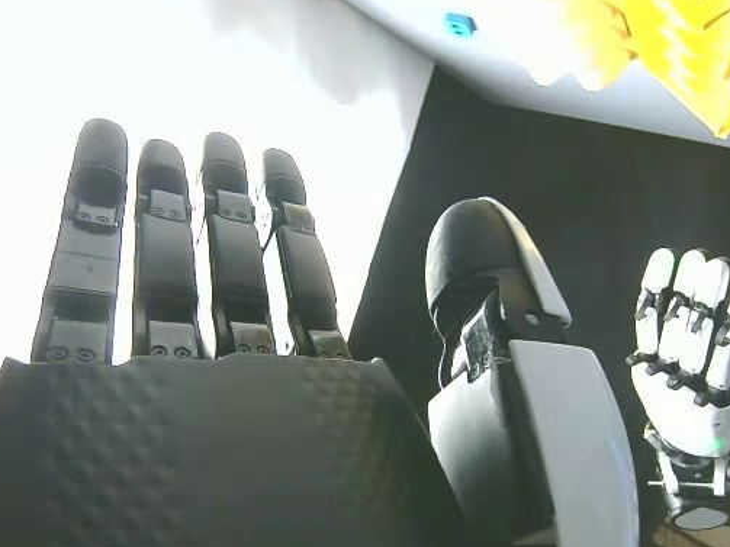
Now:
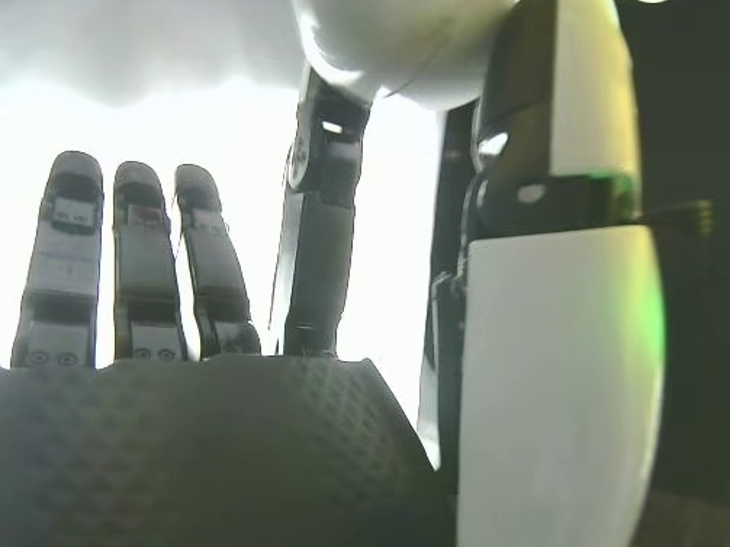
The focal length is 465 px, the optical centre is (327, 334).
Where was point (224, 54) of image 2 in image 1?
[290, 42]
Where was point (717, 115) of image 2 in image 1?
[594, 226]
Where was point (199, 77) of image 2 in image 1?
[271, 47]
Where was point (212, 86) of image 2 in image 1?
[276, 58]
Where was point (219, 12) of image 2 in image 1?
[298, 14]
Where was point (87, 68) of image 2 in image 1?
[209, 2]
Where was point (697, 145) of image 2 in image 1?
[577, 243]
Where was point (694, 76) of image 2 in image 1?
[584, 195]
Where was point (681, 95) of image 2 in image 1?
[573, 205]
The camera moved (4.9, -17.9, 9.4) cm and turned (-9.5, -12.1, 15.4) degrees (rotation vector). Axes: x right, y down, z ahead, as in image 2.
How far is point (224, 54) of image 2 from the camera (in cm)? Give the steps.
Match in image 1: (290, 42)
Lens distortion: too large to triangulate
Depth ≈ 38.1 cm
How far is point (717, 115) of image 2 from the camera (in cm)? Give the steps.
Match in image 1: (594, 226)
Lens distortion: too large to triangulate
Depth ≈ 57.2 cm
